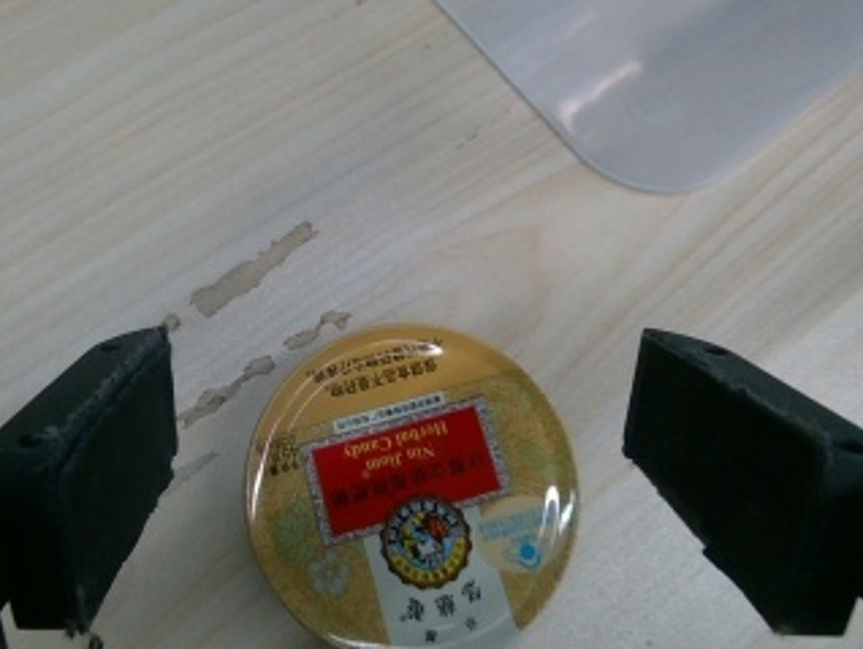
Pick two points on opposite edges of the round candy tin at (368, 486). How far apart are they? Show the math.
Physical size ≈ 6.8 cm
Edges: (248, 486), (573, 486)
Size in pixels = 573 - 248 = 325 px
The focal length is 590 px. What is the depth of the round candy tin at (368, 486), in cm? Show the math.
Depth = focal length × physical size / size in pixels = 590 × 6.8 / 325 = 12.3 cm
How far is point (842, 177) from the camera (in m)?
0.166
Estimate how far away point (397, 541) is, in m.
0.119
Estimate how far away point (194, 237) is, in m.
0.163
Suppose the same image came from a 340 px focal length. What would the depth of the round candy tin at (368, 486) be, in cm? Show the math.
Depth = focal length × physical size / size in pixels = 340 × 6.8 / 325 = 7.1 cm
